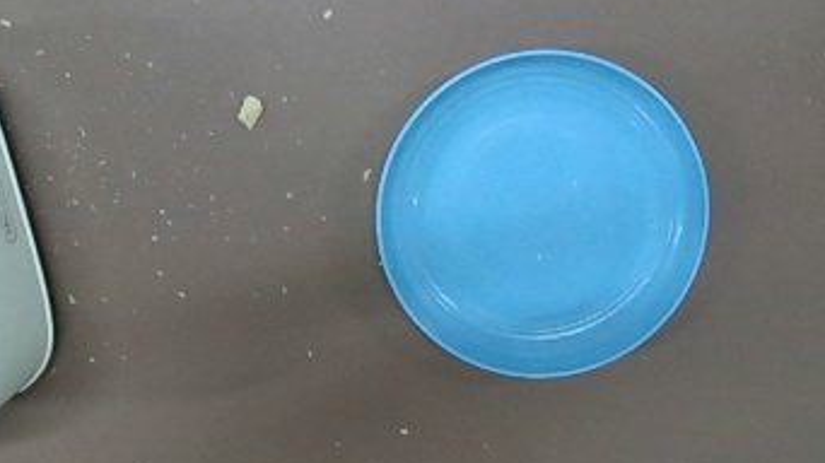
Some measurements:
- 40cm wide hole, the blue plate at (x=543, y=182) pass or not
Reply YES or NO.
- YES
- Please report the distance between the lens and the blue plate at (x=543, y=182). (in cm)
- 57.1cm
